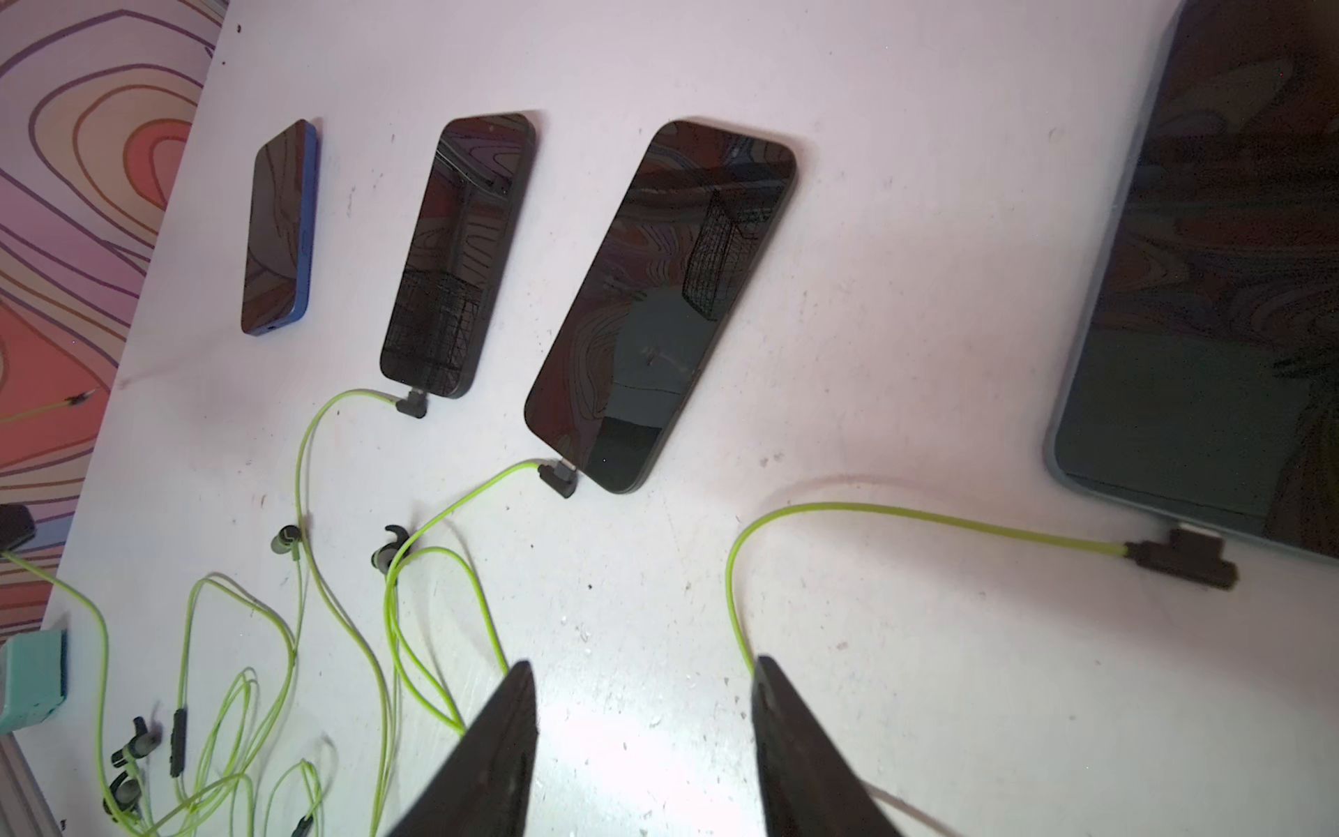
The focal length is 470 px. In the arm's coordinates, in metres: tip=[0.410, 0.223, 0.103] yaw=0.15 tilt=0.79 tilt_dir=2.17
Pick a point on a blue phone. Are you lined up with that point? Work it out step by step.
Blue phone: pixel (276, 283)
Where the gripper would land if lowered straight down: (746, 619)
Gap right in the picture ≈ -0.333 m
Gap up in the picture ≈ 0.195 m
Picture right, in the arm's axes = (cos(yaw), sin(yaw)) = (cos(0.15), sin(0.15)) = (0.989, 0.149)
Picture up, in the arm's axes = (-sin(yaw), cos(yaw)) = (-0.149, 0.989)
Move = gap right · picture right + gap up · picture up = -0.333 · (0.989, 0.149) + 0.195 · (-0.149, 0.989) = (-0.358, 0.143) m
New position = tip + move = (0.410, 0.223) + (-0.358, 0.143) = (0.052, 0.366) m
Length of the move = √((-0.358)² + 0.143²) = 0.386 m
Lined up (within 0.02 m)? 0.386 ≥ 0.02, so no
